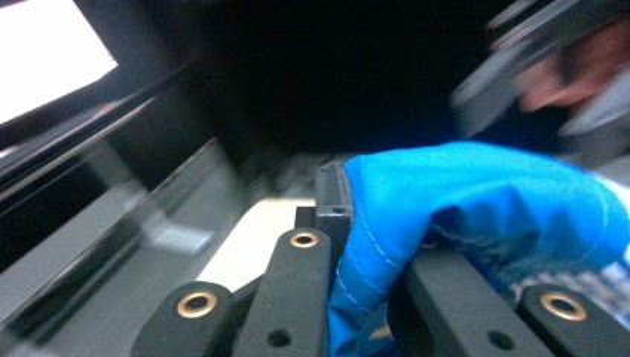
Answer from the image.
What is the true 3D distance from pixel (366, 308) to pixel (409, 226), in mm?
23 mm
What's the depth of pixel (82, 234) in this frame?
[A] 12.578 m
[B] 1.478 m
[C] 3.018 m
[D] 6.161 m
[B] 1.478 m
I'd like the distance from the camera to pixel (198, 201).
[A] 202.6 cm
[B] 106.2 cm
[A] 202.6 cm
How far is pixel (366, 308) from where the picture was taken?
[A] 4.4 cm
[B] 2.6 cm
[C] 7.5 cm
[C] 7.5 cm
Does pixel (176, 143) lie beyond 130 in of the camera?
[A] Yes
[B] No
[B] No
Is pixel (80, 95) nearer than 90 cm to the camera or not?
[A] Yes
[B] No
[B] No
